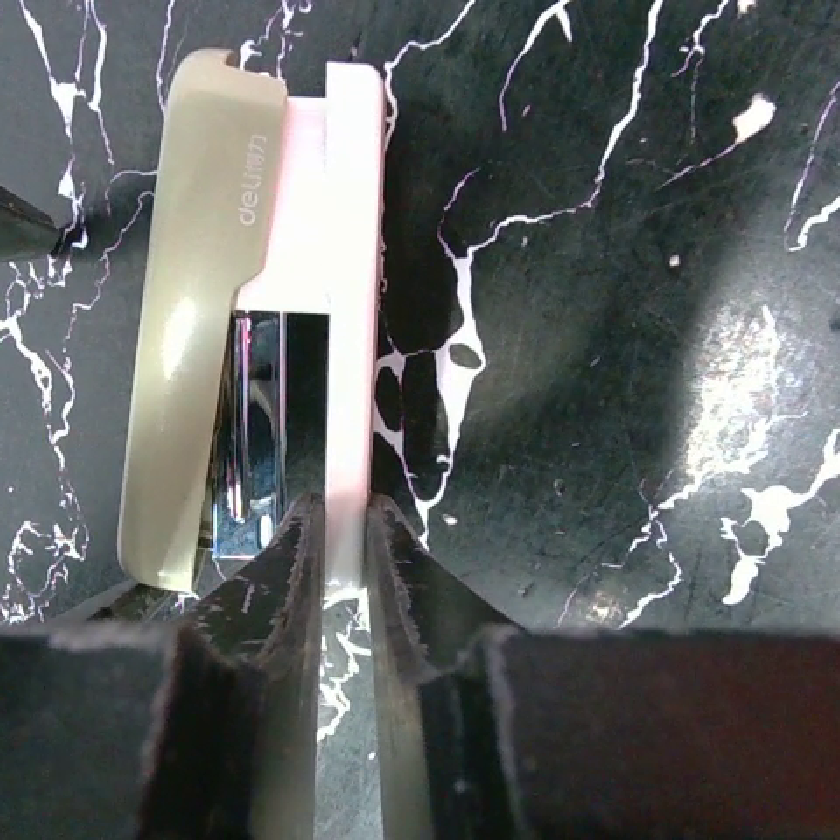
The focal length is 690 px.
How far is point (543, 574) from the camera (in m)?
0.151
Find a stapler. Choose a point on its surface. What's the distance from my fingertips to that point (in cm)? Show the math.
Where the fingertips would meet: at (348, 517), depth ≈ 14.9 cm
Stapler: at (266, 217), depth ≈ 12.0 cm
Forward = object depth − fingertip depth = 12.0 − 14.9 = -2.9 cm
Right of the fingertips ≈ -1.4 cm
Down from the fingertips ≈ -5.6 cm
Total distance = √(forward² + right² + down²) = √((-2.9)² + (-1.4)² + (-5.6)²) = 6.5 cm
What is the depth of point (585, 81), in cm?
12.5
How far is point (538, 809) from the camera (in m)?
0.037
